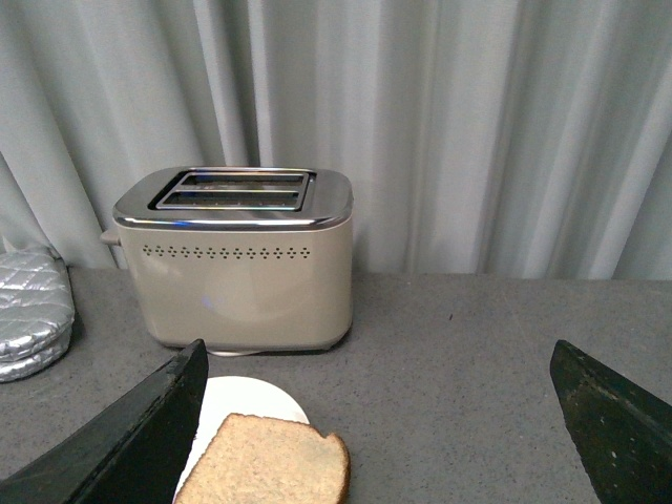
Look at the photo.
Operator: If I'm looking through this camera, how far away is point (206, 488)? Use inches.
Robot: I'd say 13.6in.
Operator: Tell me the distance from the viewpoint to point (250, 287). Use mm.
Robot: Approximately 439mm.
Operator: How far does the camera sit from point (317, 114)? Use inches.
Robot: Looks like 23.2in.
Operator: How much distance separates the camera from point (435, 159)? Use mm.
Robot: Somewhere near 602mm.
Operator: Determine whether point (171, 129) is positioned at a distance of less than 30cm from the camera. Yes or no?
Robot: no
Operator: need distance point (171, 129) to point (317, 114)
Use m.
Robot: That's roughly 0.198m.
